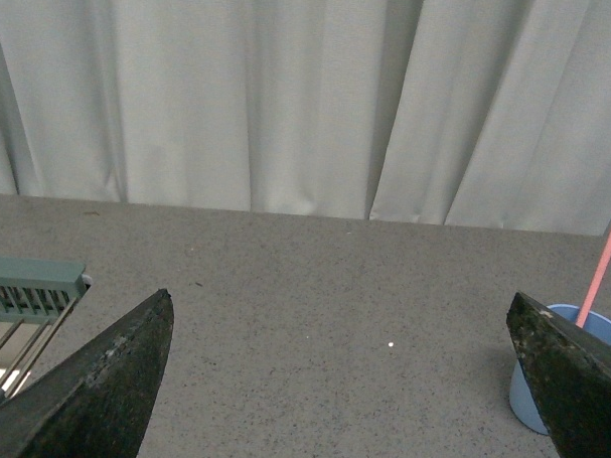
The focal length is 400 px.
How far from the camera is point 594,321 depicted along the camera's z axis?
36.0 centimetres

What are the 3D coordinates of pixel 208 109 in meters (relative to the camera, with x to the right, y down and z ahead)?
(-0.138, -0.171, 0.572)

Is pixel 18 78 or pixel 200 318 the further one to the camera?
pixel 18 78

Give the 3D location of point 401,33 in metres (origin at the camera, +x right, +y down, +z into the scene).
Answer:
(0.125, -0.255, 0.524)

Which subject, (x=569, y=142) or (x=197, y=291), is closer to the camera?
(x=197, y=291)

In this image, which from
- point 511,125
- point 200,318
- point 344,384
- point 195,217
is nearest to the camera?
point 344,384

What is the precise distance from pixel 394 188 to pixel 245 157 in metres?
0.235

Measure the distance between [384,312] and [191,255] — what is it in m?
0.271

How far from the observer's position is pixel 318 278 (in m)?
0.534

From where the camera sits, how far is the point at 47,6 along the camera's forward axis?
50.4cm

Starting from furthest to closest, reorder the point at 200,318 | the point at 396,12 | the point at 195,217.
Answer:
the point at 195,217 > the point at 396,12 > the point at 200,318

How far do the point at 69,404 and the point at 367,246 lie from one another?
0.556m

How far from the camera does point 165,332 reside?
9.4cm

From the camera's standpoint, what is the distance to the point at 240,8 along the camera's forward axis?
505mm

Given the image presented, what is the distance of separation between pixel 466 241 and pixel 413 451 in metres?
0.368

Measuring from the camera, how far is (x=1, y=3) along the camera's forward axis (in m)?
0.493

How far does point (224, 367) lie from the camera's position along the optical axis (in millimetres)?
407

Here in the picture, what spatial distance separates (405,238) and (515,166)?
0.192 m

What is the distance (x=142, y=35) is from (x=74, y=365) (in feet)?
1.827

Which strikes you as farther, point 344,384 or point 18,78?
point 18,78

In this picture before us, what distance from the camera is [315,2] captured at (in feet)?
1.642

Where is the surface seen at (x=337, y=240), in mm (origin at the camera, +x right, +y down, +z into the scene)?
(49, 17, 610)

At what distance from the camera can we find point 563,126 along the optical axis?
1.887 ft
